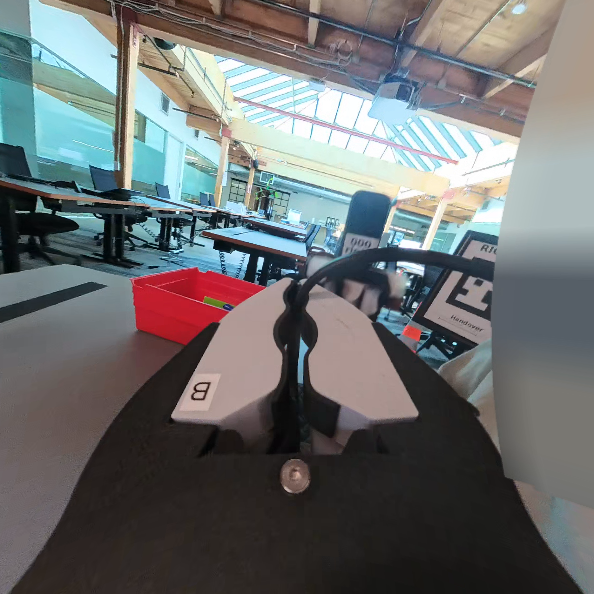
Verify: the red bin seen at x=164, y=305 has smaller depth from the camera than the point at x=43, y=250. Answer yes or no.
yes

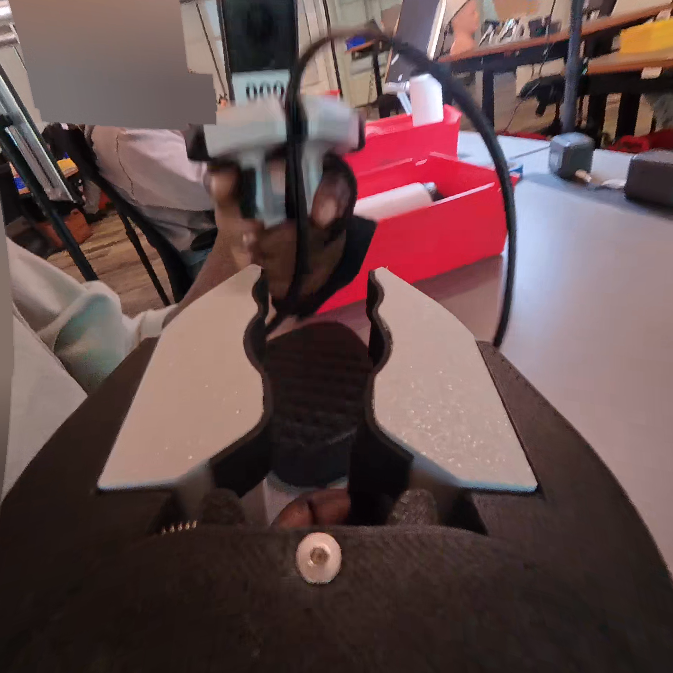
Verify: the point at x=533, y=185 has smaller depth from the camera than the point at x=551, y=472. Answer yes or no.
no

